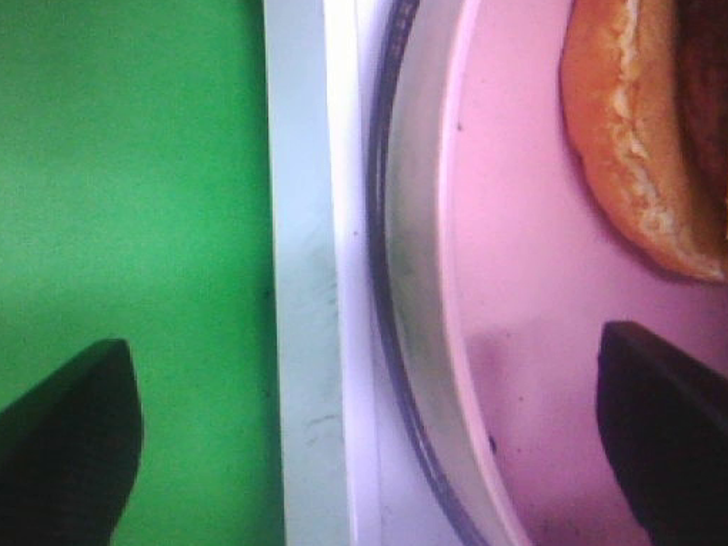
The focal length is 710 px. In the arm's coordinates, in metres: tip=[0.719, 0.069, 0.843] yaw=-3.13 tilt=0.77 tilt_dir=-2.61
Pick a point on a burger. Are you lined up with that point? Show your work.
Burger: at (671, 92)
Where the gripper would land, going straight down: (173, 354)
Gap right in the image ≈ 0.087 m
Gap up in the image ≈ 0.063 m
Image right, in the arm's axes = (cos(yaw), sin(yaw)) = (cos(-3.13), sin(-3.13)) = (-1.000, -0.012)
Image up, in the arm's axes = (-sin(yaw), cos(yaw)) = (0.012, -1.000)
Move = gap right · image right + gap up · image up = 0.087 · (-1.000, -0.012) + 0.063 · (0.012, -1.000) = (-0.086, -0.064) m
Target = tip + move = (0.719, 0.069) + (-0.086, -0.064) = (0.633, 0.005) m
Distance to move = √((-0.086)² + (-0.064)²) = 0.107 m
Lined up (within 0.02 m)? 0.107 ≥ 0.02, so no
